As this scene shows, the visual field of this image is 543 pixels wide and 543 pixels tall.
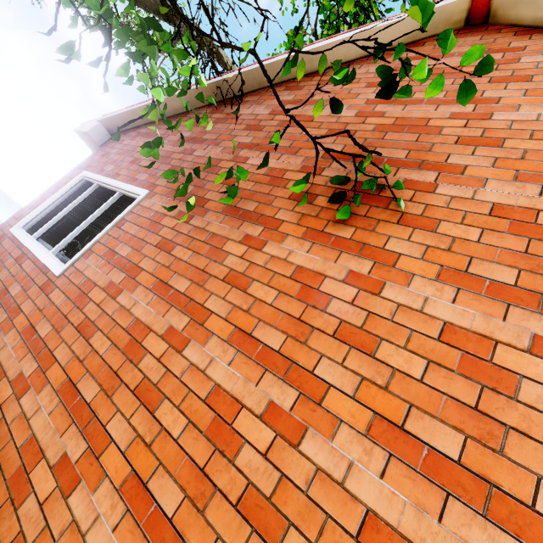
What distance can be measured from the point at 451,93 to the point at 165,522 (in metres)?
4.10

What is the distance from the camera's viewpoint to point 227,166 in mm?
3229

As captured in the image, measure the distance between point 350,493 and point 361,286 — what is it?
1107 mm

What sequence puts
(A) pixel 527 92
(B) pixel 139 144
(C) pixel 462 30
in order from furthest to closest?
(B) pixel 139 144, (C) pixel 462 30, (A) pixel 527 92

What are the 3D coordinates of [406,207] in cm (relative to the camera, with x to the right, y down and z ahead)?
(104, -49, 208)

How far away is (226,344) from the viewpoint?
1870mm

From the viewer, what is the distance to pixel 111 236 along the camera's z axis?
3109mm

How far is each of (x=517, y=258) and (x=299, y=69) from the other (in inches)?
94.2

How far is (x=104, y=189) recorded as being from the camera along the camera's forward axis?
4.21 meters

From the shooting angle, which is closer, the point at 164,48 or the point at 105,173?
the point at 164,48

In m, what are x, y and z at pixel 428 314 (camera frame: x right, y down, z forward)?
(0.91, 0.25, 1.59)

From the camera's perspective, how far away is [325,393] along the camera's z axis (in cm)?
151

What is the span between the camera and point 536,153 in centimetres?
201

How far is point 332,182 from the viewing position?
7.41ft

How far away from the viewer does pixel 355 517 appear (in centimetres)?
119

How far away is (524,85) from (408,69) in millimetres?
1488

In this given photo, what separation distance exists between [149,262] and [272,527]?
2214 millimetres

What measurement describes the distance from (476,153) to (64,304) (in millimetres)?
3919

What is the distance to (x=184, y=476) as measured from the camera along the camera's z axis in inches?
58.2

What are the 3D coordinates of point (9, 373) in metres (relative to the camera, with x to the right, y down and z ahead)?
(-2.24, 0.88, 2.33)

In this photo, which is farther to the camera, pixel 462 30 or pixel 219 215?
pixel 462 30

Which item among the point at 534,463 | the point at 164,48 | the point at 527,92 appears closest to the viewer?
the point at 534,463

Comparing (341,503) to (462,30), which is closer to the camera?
(341,503)
